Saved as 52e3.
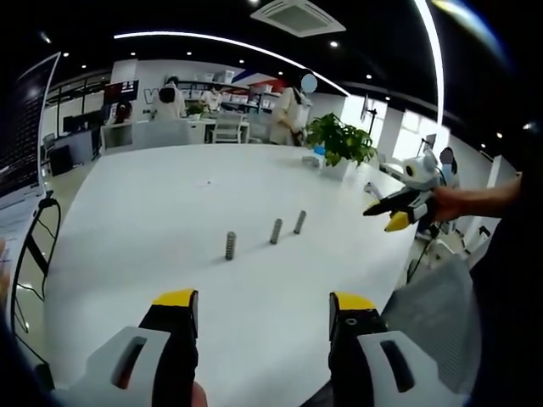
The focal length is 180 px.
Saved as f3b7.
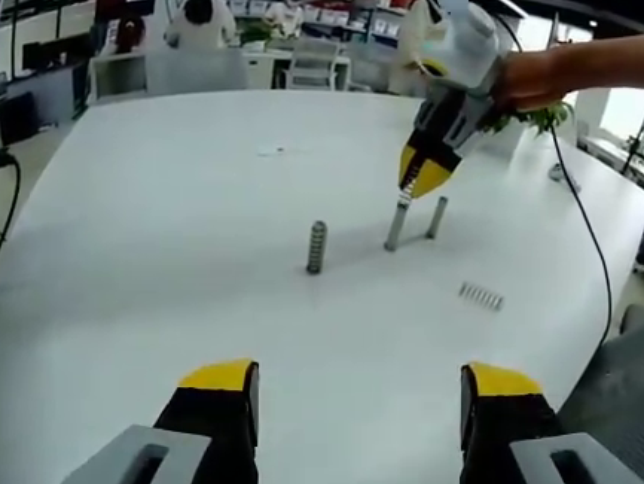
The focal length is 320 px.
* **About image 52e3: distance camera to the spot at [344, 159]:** 83.9 cm.
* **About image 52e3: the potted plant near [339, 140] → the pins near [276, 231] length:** 66.2 cm.
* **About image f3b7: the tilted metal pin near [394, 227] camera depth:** 35.2 cm.
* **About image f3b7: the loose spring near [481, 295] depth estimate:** 32.1 cm.
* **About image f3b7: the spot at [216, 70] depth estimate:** 111.0 cm.
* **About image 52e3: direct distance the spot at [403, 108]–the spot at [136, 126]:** 630.8 cm.
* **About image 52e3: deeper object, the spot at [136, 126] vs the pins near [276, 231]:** The spot at [136, 126].
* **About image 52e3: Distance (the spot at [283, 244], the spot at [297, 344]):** 21.6 cm.
